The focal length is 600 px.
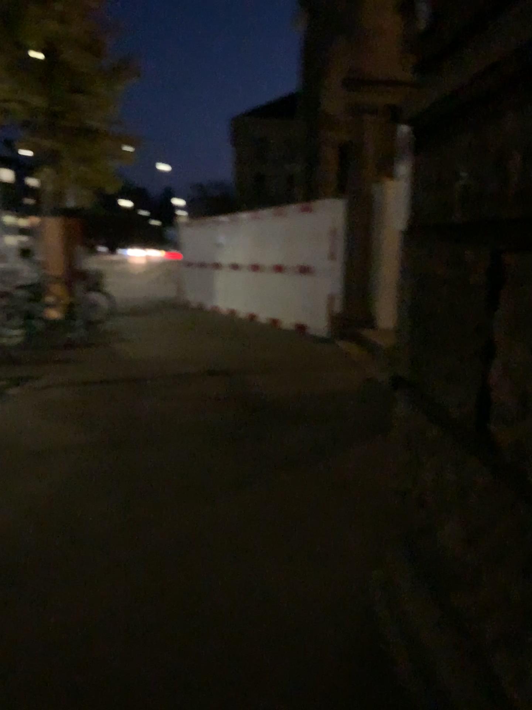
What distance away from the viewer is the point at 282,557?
268 cm

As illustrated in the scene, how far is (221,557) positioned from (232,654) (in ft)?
2.15

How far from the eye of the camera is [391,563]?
226 centimetres

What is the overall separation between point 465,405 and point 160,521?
1.98 metres

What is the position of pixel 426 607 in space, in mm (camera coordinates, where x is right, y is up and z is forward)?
(493, -792, 1825)

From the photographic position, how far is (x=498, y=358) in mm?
1359

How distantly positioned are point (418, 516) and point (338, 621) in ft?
1.92

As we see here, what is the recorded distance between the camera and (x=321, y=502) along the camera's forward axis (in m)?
3.27

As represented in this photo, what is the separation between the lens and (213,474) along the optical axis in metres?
3.69

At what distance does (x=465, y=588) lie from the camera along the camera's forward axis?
153cm

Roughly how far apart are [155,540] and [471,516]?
1.77 m

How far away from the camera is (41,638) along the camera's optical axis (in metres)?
2.14

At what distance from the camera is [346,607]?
7.55 ft

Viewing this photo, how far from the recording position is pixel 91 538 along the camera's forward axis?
9.45 feet

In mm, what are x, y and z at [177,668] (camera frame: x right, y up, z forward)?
(-289, -1058, 1974)

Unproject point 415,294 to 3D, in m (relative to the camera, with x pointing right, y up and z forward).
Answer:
(0.49, 0.17, 1.94)

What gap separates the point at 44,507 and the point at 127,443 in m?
1.08
